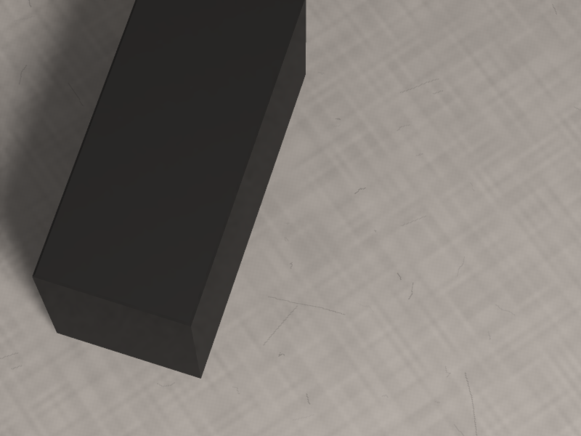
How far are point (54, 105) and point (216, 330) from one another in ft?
0.337

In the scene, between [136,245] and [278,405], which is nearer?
[136,245]

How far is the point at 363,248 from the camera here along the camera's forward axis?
0.742m

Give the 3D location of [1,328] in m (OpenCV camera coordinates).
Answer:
(-0.099, 0.038, 0.734)

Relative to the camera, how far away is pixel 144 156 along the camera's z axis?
675mm

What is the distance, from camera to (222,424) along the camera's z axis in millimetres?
723

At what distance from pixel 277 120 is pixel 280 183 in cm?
3.6

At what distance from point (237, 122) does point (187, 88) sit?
0.065 feet

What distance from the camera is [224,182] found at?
0.673m

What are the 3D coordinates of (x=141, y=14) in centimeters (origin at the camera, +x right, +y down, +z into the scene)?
(-4.8, -6.6, 69.0)

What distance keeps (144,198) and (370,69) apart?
126mm

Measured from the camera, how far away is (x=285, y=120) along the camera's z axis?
0.741m

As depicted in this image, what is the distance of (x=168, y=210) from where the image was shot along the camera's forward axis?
26.38 inches

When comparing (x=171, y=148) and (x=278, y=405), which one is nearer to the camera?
(x=171, y=148)

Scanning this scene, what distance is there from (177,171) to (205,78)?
3.3 cm

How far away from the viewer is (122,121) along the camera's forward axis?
0.679 meters

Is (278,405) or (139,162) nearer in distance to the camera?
(139,162)

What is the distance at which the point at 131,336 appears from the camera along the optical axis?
2.295 feet

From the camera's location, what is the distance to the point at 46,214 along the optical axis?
746 mm

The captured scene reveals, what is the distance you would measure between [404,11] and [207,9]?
4.09 inches

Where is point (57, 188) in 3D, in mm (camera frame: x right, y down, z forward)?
(-82, -10, 749)
